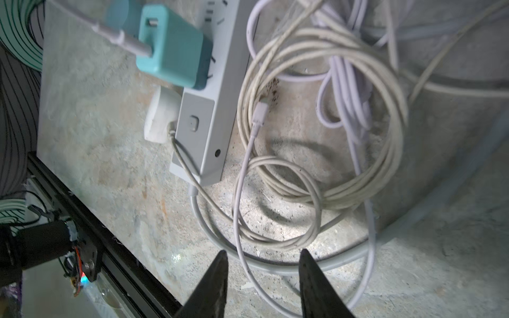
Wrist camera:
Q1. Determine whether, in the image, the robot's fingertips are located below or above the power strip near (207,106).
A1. The robot's fingertips appear below the power strip near (207,106) in the image.

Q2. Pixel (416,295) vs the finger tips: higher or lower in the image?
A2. Pixel (416,295) is lower in the image.

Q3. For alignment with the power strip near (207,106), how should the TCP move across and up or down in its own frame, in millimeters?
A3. The gripper should go 45 mm left and 56 mm up.

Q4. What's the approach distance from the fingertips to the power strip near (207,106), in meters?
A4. It's 0.093 m.

